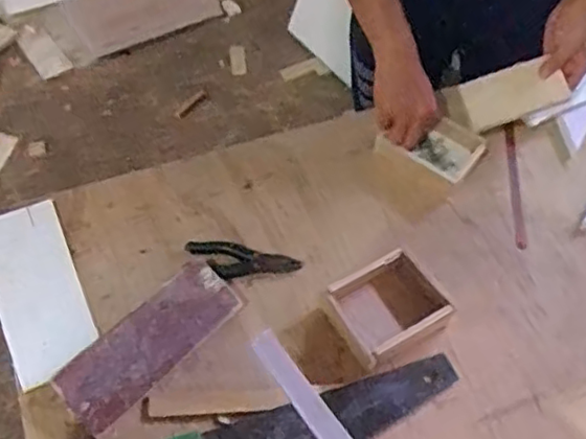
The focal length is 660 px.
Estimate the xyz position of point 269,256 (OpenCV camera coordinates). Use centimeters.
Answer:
(-3.1, 4.8, 85.5)

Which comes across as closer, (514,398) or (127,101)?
(514,398)

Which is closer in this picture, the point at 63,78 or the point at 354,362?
the point at 354,362

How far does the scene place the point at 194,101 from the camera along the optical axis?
204.4 cm

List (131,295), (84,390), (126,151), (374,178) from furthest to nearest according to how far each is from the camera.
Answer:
(126,151), (374,178), (131,295), (84,390)

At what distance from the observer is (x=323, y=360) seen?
775 millimetres

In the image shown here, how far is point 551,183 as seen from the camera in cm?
94.4

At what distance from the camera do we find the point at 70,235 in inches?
34.04

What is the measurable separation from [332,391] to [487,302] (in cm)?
23.8

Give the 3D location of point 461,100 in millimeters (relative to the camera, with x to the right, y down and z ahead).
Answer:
(233, -164, 925)

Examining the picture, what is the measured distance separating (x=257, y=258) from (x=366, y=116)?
28.1 cm

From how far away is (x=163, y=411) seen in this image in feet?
2.432

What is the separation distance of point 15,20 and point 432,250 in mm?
1897

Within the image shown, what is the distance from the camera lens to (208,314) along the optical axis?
2.610ft

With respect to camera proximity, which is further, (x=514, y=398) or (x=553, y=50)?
(x=553, y=50)

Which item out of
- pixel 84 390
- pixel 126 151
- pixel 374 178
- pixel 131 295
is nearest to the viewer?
pixel 84 390

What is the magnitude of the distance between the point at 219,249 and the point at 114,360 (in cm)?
19.7

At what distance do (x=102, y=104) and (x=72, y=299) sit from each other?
1377mm

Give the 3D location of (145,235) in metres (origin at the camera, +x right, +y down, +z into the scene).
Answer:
(-0.197, 0.022, 0.883)

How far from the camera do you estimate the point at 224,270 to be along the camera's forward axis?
0.843 meters

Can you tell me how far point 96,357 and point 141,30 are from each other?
1626 mm

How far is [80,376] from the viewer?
73.4 centimetres

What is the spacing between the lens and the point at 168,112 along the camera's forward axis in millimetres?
2054
